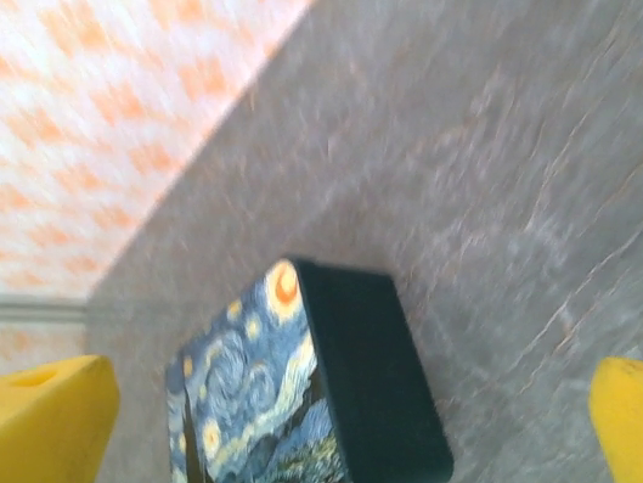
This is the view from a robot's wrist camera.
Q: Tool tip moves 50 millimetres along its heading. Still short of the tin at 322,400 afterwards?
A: yes
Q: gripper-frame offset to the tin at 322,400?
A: 14 millimetres left, then 105 millimetres down, then 87 millimetres forward
